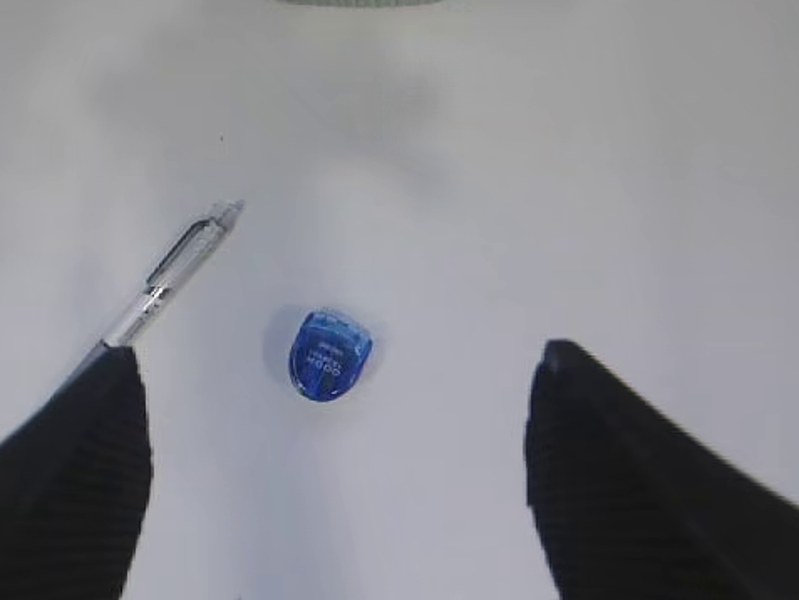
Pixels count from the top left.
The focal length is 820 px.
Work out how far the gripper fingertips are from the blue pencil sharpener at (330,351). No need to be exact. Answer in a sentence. The blue pencil sharpener at (330,351) sits 28 centimetres from the gripper's fingertips.
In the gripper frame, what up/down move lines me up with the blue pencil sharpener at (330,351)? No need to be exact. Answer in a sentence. The TCP, moving up or down in the gripper's frame to center on the blue pencil sharpener at (330,351), needs to go 16 centimetres down.
